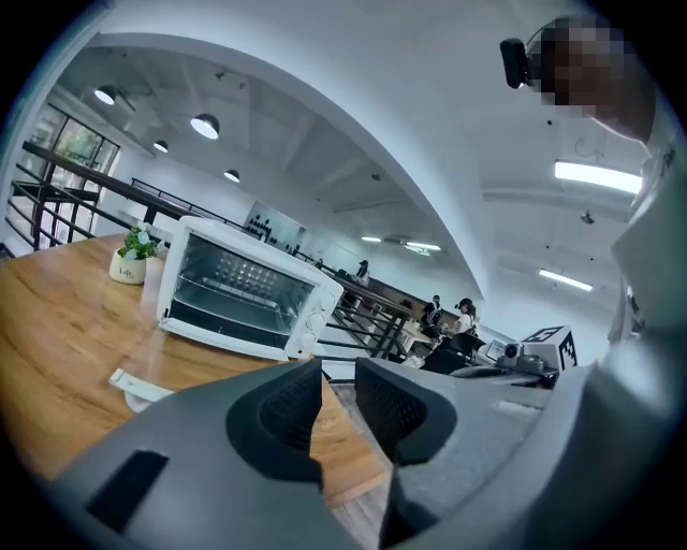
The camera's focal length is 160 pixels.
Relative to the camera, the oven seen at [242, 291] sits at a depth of 0.51 metres.
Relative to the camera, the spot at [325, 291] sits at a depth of 0.43 metres.
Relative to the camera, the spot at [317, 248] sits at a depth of 5.25 metres.
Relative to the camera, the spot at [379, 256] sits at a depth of 5.41 metres.
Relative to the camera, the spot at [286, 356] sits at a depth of 0.42 metres.
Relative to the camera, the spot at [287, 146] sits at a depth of 3.24 metres.
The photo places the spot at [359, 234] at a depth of 5.30 metres.
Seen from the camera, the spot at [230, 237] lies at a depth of 0.29 metres.
